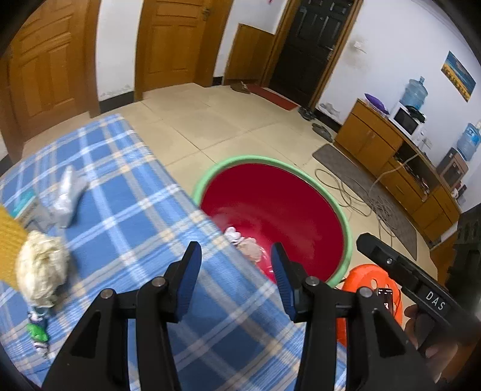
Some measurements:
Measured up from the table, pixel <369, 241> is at 7.9 centimetres.
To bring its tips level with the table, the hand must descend 5.2 centimetres.
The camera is 17.1 centimetres above the table.
